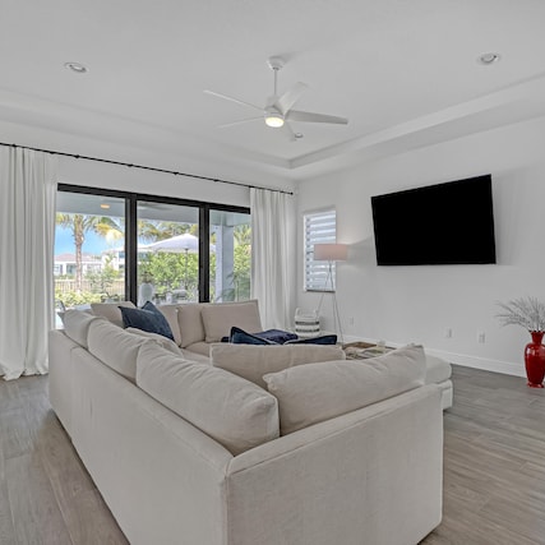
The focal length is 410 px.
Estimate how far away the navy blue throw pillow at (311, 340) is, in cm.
195.1
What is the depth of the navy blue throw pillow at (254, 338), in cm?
207.8
